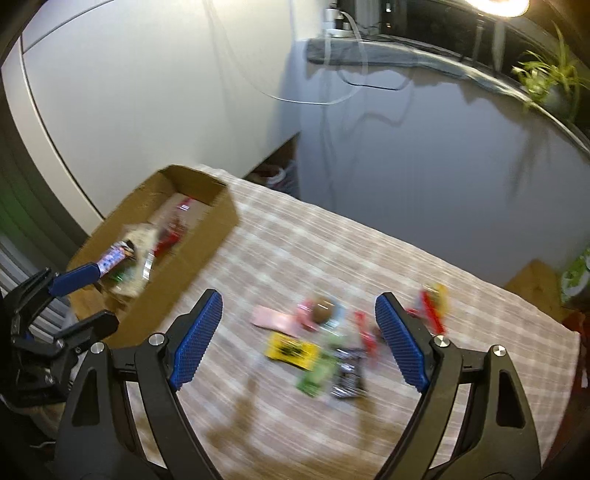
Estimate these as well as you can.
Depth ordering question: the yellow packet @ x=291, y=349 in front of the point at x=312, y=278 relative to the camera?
yes
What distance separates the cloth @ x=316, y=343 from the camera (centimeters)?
21.3 centimeters.
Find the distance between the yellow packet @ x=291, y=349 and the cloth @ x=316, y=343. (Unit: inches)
Around 1.1 inches, point to point.
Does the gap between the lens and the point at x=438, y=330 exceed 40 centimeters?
no
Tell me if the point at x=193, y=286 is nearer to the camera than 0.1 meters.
no
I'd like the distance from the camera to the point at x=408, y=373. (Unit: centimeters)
Around 6.8 centimeters.
